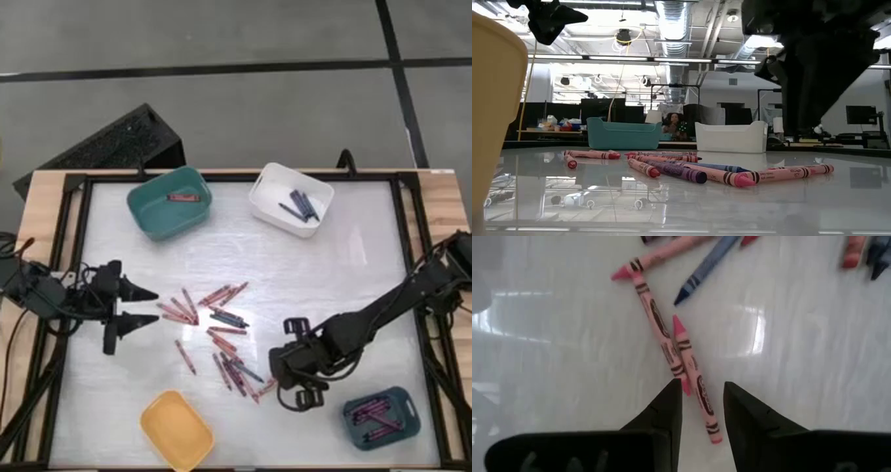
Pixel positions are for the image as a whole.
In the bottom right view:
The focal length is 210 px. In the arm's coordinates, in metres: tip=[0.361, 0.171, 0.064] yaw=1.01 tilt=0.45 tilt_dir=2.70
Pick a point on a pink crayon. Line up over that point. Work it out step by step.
Pink crayon: pixel (694, 378)
Going straight down, the gripper lands at: (701, 386)
Gap right in the picture ≈ -0.005 m
Gap up in the picture ≈ 0.005 m
Picture right, in the arm's axes = (cos(yaw), sin(yaw)) = (cos(1.01), sin(1.01)) = (0.532, 0.847)
Picture up, in the arm's axes = (-sin(yaw), cos(yaw)) = (-0.847, 0.532)
Move = gap right × picture right + gap up × picture up = -0.005 × (0.532, 0.847) + 0.005 × (-0.847, 0.532) = (-0.007, -0.002) m
New position = tip + move = (0.361, 0.171) + (-0.007, -0.002) = (0.354, 0.169) m
Length of the move = √((-0.007)² + (-0.002)²) = 0.007 m
Lined up before moving (within 0.02 m)? 0.007 < 0.02, so yes
